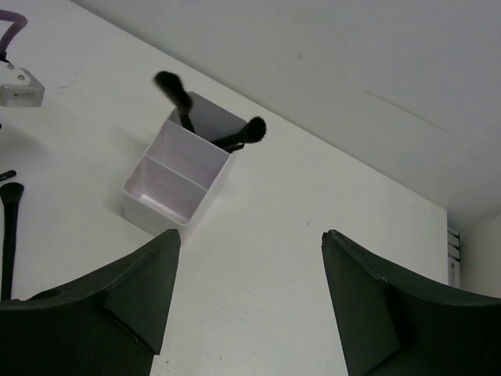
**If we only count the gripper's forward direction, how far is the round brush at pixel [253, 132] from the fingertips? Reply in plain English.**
21.8 centimeters ahead.

